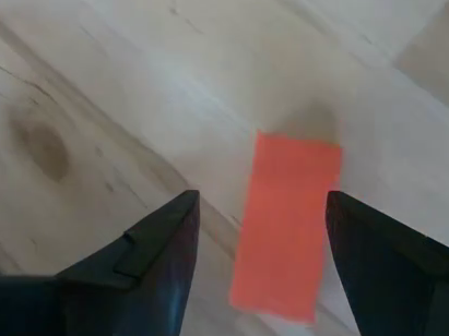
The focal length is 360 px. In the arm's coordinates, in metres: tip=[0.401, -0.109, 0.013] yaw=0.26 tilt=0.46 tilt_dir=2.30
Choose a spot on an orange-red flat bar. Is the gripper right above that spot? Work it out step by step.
Orange-red flat bar: pixel (285, 224)
Where the gripper would land: (274, 205)
Offset right in the picture ~ 0.004 m
Offset up in the picture ~ -0.006 m
Picture right, in the arm's axes = (cos(yaw), sin(yaw)) = (cos(0.26), sin(0.26)) = (0.966, 0.257)
Picture up, in the arm's axes = (-sin(yaw), cos(yaw)) = (-0.257, 0.966)
Move = offset right * picture right + offset up * picture up = 0.004 * (0.966, 0.257) + (-0.006) * (-0.257, 0.966) = (0.005, -0.005) m
New position = tip + move = (0.401, -0.109) + (0.005, -0.005) = (0.406, -0.114) m
Length of the move = sqrt(0.005**2 + (-0.005)**2) = 0.007 m
Lined up (within 0.02 m)? 0.007 < 0.02, so yes
